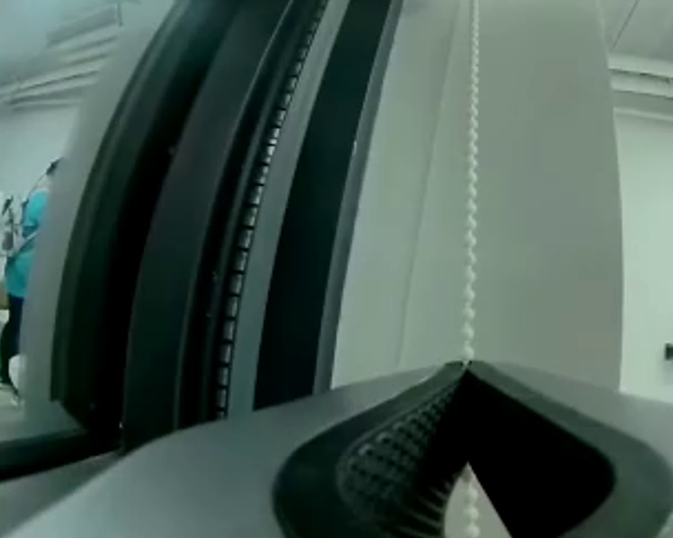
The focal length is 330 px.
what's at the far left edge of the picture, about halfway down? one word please person
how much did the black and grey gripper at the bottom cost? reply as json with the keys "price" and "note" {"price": null, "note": "can't tell the price from a photo"}
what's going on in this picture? a gripper is close to a hanging white beaded chain, with a dark frame beside it and a person in a teal top partly visible at the far left.
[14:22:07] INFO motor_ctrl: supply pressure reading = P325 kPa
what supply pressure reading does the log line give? the log gives a supply pressure reading of P325 kPa.
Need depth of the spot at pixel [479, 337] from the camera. 24.3 centimetres.
